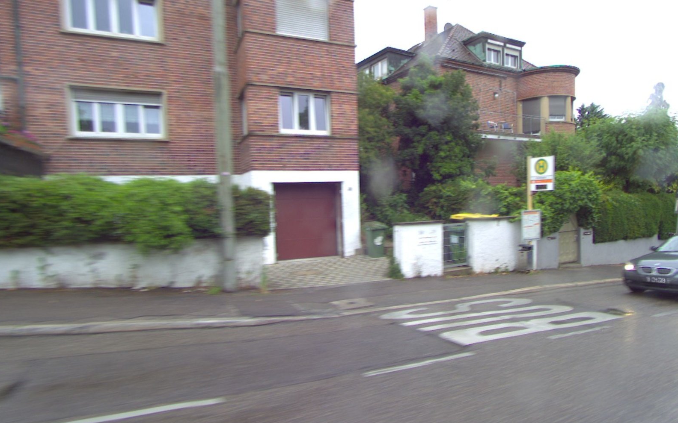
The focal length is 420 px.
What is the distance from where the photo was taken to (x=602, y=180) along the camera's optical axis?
19.9 meters

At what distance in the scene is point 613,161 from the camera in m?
17.5

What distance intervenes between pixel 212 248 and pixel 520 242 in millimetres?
9208

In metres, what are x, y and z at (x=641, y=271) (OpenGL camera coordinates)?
(7.08, -1.35, -9.63)

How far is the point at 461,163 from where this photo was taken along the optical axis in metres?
17.1

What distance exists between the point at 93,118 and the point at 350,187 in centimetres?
784

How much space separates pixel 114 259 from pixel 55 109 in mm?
6572

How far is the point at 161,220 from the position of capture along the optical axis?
26.0 feet

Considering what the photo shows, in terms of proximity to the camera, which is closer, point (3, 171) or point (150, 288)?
point (150, 288)

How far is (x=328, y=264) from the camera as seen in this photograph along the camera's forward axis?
12.7 metres

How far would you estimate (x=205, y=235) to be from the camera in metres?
8.33

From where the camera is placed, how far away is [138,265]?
8217 mm

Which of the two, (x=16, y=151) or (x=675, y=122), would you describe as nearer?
(x=16, y=151)

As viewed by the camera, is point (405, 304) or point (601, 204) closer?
point (405, 304)

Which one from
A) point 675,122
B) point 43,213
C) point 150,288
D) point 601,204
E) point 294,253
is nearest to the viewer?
point 43,213

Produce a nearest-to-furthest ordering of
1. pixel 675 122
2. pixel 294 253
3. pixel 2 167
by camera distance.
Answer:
1. pixel 2 167
2. pixel 294 253
3. pixel 675 122

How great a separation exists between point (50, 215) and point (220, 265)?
9.79 feet

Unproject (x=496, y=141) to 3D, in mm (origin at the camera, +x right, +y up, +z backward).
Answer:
(8165, 3482, -21682)

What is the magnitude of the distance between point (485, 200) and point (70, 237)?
38.2 ft

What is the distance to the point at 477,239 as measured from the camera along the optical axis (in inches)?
468

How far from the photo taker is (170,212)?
7.95 meters

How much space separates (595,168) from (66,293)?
61.2ft

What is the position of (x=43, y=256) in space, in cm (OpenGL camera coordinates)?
(-536, -78, -777)
